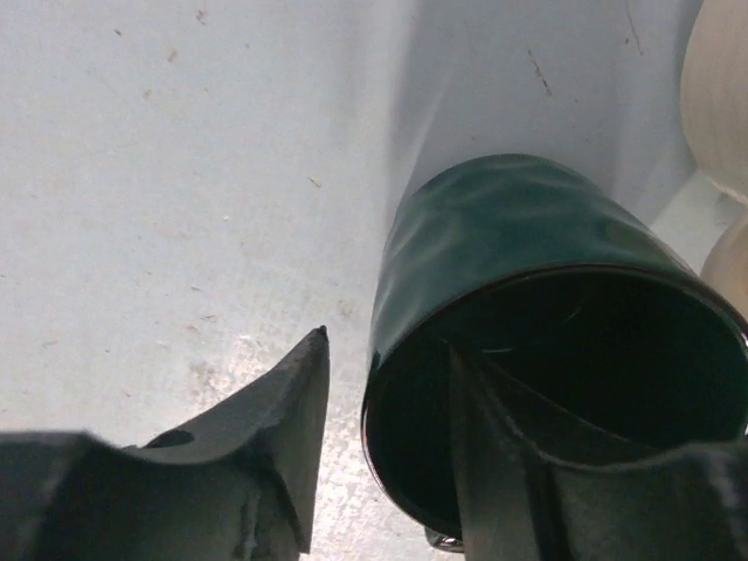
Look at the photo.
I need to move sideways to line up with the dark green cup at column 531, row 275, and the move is 2.7 cm to the right.
